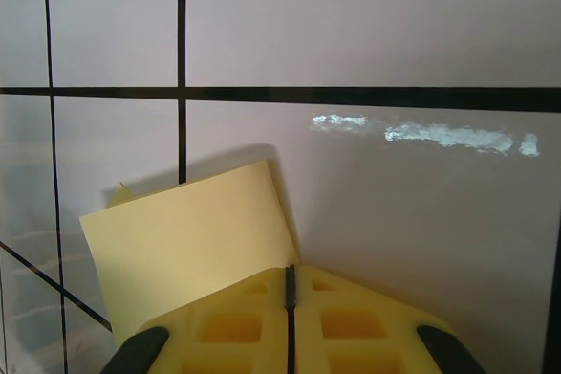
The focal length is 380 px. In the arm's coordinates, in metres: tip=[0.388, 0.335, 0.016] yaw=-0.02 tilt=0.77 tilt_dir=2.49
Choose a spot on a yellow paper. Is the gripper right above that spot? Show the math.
Yellow paper: pixel (170, 247)
Going straight down, the gripper lands at: (299, 284)
Error right in the image ≈ -0.042 m
Error up in the image ≈ 0.004 m
Image right, in the arm's axes = (cos(yaw), sin(yaw)) = (cos(-0.02), sin(-0.02)) = (1.000, -0.020)
Image up, in the arm's axes = (-sin(yaw), cos(yaw)) = (0.020, 1.000)
Move = error right × image right + error up × image up = -0.042 × (1.000, -0.020) + 0.004 × (0.020, 1.000) = (-0.042, 0.005) m
New position = tip + move = (0.388, 0.335) + (-0.042, 0.005) = (0.346, 0.340) m
Distance to move = √((-0.042)² + 0.005²) = 0.042 m
Lined up (within 0.02 m)? 0.042 ≥ 0.02, so no
